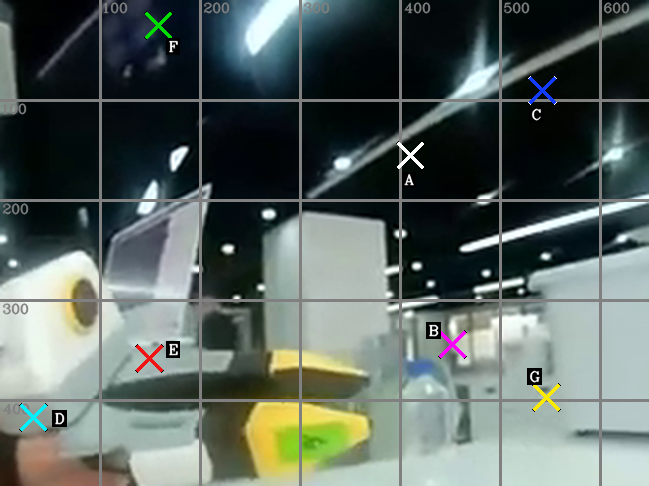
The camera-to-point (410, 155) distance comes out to 4.59 m.
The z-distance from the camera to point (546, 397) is 2.50 m.
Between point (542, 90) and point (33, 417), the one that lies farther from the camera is point (542, 90).
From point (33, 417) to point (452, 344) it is 4.94 m.
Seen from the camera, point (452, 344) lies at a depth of 4.83 m.
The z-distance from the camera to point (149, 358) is 0.25 m.
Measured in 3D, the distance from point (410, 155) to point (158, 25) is 3.99 m.
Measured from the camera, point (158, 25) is 0.77 m away.
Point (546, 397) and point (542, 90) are 2.35 m apart.
